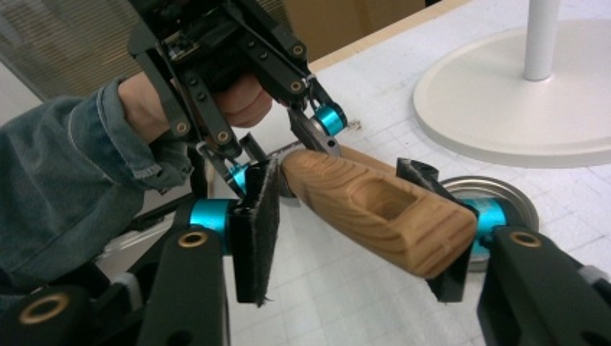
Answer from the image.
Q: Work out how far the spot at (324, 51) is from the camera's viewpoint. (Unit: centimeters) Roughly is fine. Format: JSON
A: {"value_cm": 184}
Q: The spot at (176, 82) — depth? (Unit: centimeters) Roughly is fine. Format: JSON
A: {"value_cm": 18}
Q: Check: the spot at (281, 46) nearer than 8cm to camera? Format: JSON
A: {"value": false}
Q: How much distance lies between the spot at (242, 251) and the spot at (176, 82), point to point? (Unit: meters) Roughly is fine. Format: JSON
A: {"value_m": 0.14}
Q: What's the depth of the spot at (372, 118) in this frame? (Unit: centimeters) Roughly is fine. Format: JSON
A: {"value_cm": 34}
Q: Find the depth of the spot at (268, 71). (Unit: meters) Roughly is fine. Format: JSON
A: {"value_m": 0.17}
